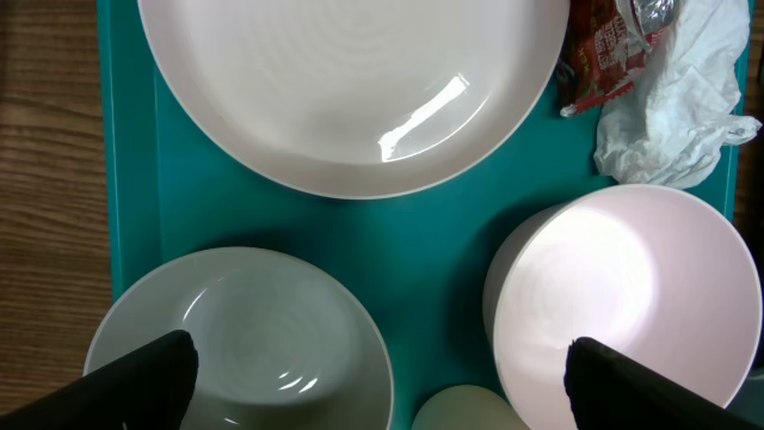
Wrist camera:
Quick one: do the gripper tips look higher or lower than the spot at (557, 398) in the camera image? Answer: higher
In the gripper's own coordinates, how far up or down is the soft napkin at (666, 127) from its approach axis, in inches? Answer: 1.3 in up
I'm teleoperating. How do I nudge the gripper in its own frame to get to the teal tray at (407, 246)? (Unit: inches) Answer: 0.5 in right, then 1.1 in down, then 3.9 in forward
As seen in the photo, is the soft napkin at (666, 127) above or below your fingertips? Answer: above
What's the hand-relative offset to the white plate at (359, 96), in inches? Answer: 0.4 in left, then 1.6 in up, then 4.8 in forward
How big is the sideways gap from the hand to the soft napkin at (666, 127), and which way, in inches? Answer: 5.1 in right
